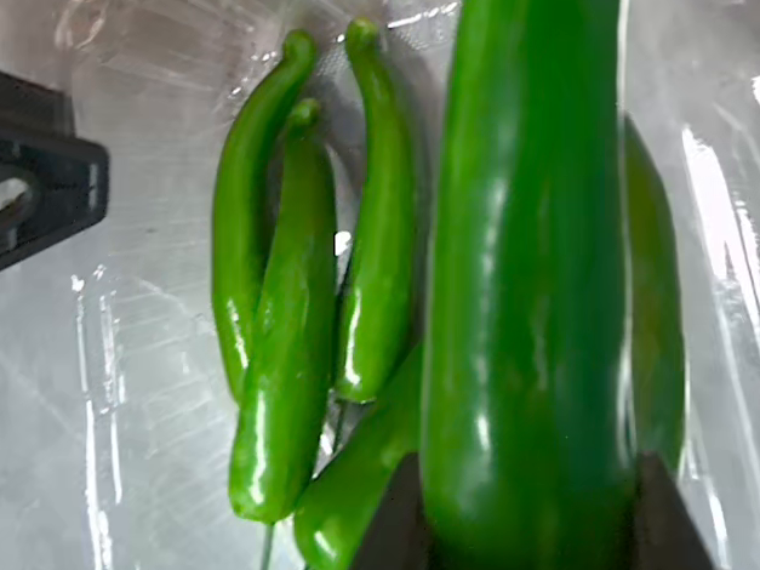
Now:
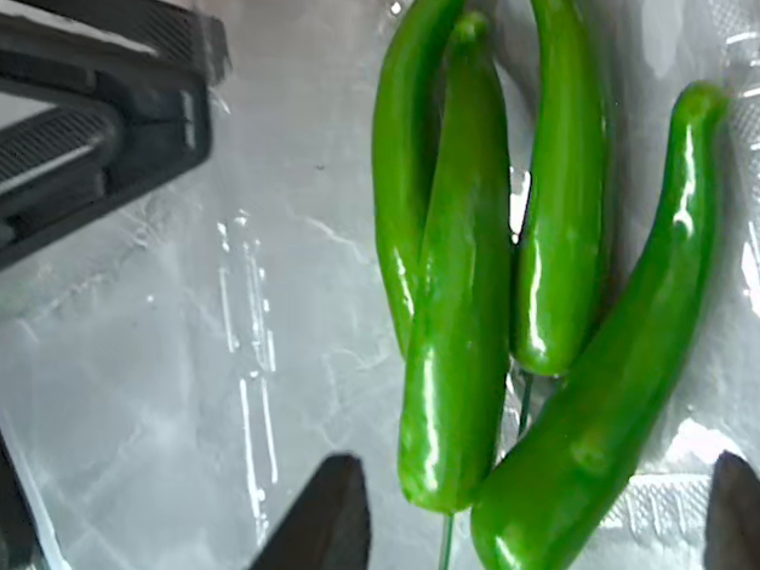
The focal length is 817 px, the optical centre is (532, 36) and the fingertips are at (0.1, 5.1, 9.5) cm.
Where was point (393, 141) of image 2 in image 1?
[232, 206]
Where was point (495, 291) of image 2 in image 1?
[322, 331]
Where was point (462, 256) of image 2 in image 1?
[297, 300]
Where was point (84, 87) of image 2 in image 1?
[10, 157]
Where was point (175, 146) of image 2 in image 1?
[78, 207]
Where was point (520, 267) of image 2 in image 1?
[342, 312]
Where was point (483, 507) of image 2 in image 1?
[304, 512]
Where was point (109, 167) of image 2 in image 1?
[23, 225]
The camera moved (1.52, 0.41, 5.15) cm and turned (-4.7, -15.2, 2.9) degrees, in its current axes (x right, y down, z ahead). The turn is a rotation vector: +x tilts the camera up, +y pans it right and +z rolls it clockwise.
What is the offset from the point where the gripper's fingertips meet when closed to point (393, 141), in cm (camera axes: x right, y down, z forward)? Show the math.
In image 1: (232, 206)
Lens distortion: small
Corrected for the turn = (232, 206) rotated by (4.7, 15.2, -2.9) degrees = (470, 138)
Shift in x = 470 - 393 = 77 px
Pixels from centre = 470 - 532 = -62 px
Depth = (focal length * move right - pixels from centre * move ahead) / shift = (817 * 1.52 - (-62) * 5.15) / 77 = (1241.84 - (-319.3)) / 77 = 1561.14 / 77 = 20.3 cm
Right of the camera: about -3.5 cm
Down from the camera: about 2.4 cm
From the fingertips = (right, down, depth) - fingertips = (-3.5, 2.4, 20.3) - (0.1, 5.1, 9.5) = (-3.6, -2.7, 10.8) cm
If I closed now, would that point be between the fingertips? no
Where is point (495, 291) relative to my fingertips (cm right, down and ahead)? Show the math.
In image 1: (322, 331)
Lens distortion: small
Corrected for the turn = (322, 331) rotated by (4.7, 15.2, -2.9) degrees = (558, 254)
Shift in x = 558 - 495 = 63 px
Pixels from centre = 558 - 532 = 26 px
Depth = (focal length * move right - pixels from centre * move ahead) / shift = (817 * 1.52 - 26 * 5.15) / 63 = (1241.84 - 133.9) / 63 = 1107.94 / 63 = 17.6 cm
Right of the camera: about -0.8 cm
Down from the camera: about 5.1 cm
From the fingertips = (right, down, depth) - fingertips = (-0.8, 5.1, 17.6) - (0.1, 5.1, 9.5) = (-0.9, 0.0, 8.1) cm
If I closed now, would that point be between the fingertips? no
